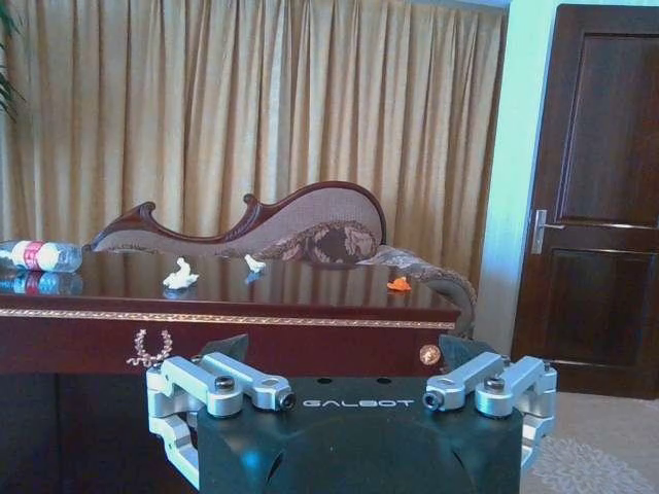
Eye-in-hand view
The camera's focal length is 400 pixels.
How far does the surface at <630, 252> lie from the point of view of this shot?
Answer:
Its depth is about 211.8cm.
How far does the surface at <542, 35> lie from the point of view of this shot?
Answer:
Its depth is about 215.2cm.
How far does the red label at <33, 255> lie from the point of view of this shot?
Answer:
Its depth is about 84.8cm.
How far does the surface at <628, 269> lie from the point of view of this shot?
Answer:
Its depth is about 212.9cm.
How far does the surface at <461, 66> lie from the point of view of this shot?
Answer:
Its depth is about 293.5cm.
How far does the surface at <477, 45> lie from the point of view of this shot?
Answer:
Its depth is about 293.1cm.
